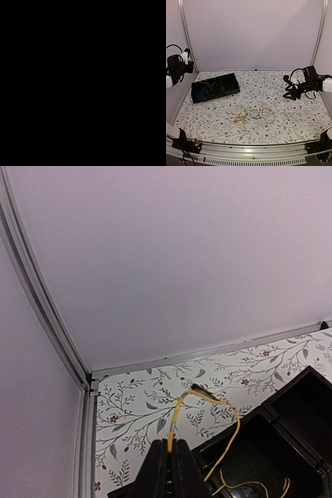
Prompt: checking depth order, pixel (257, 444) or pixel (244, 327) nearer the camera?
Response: pixel (257, 444)

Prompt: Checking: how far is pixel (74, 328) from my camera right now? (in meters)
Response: roughly 0.455 meters

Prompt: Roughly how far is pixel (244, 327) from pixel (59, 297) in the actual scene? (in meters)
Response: roughly 0.393 meters

